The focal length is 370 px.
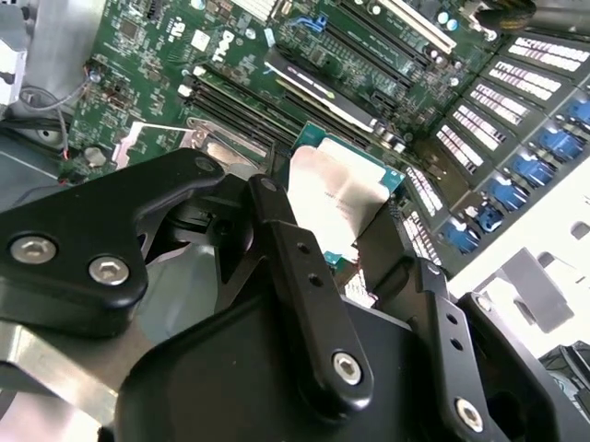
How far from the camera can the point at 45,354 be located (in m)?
0.060

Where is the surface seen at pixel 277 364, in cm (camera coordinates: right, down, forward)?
(-0.3, 2.7, 6.7)

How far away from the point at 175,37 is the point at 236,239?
9.93 inches

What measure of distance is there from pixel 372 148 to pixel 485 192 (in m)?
0.124

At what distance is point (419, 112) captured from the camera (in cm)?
32.3

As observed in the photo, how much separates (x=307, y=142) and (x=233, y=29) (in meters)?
0.204

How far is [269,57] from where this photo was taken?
0.791ft

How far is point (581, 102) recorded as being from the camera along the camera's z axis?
0.204 metres

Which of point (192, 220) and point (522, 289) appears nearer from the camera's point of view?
point (192, 220)

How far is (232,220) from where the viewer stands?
11.0 cm

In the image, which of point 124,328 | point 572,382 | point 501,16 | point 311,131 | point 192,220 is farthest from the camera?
point 572,382

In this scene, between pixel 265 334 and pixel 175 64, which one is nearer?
pixel 265 334

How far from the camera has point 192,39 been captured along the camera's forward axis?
29.5 cm

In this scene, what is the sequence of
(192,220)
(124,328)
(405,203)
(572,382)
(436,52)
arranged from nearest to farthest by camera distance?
(124,328) → (192,220) → (436,52) → (405,203) → (572,382)

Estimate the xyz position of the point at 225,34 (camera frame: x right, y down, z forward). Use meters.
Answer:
(-0.056, -0.149, 0.292)

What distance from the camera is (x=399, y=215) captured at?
0.149 metres

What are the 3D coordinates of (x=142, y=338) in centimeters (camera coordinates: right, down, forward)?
(-2.9, 2.3, 6.8)

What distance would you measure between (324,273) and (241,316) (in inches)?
0.90

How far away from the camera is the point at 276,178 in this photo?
0.130 meters

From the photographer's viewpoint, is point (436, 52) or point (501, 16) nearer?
point (501, 16)

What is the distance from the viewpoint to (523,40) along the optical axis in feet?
0.897

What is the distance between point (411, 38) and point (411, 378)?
28.4cm
